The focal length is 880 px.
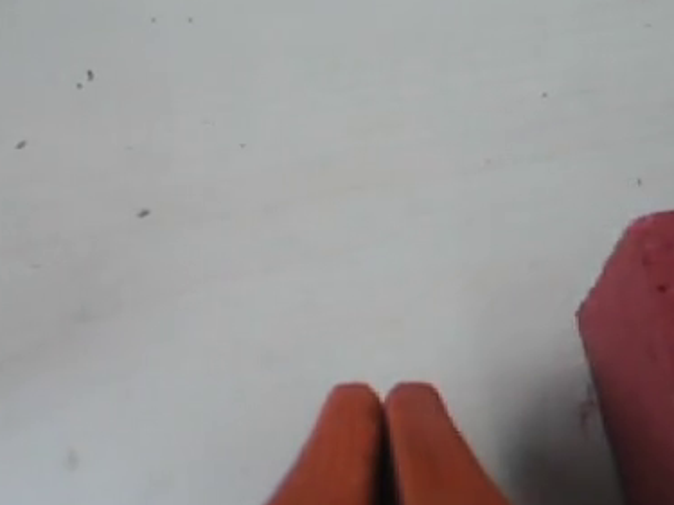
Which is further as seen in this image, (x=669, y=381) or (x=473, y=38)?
(x=473, y=38)

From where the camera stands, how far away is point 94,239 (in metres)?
0.18

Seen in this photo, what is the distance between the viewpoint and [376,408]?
10.7cm

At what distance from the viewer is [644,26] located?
182 mm

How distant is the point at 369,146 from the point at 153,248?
4.8 centimetres

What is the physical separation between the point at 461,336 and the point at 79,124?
0.09 m

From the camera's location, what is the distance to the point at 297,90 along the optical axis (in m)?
0.19

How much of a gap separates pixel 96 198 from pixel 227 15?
0.162 feet

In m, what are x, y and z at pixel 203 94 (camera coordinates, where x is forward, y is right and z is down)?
(0.188, -0.028, -0.034)

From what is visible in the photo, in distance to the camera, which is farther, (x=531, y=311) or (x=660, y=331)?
(x=531, y=311)

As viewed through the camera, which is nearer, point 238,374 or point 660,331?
point 660,331

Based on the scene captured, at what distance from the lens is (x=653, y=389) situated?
4.94 inches

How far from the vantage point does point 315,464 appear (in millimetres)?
94

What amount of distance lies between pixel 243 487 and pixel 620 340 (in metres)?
0.07

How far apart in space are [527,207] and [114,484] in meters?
0.09

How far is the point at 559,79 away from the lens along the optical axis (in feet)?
0.59

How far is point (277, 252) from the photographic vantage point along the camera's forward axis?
17.5cm

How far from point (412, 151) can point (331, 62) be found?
0.03 meters

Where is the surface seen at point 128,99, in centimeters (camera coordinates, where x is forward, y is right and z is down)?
(19.0, -4.4, -3.3)

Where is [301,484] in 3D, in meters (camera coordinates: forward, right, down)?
(0.090, -0.004, 0.023)

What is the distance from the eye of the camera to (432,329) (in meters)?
0.17
